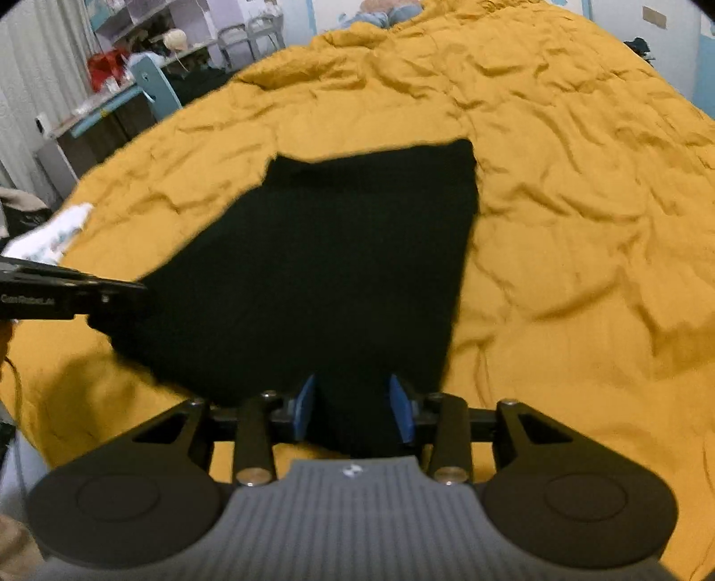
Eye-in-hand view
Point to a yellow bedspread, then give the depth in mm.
x=581, y=268, 222 mm
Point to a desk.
x=112, y=103
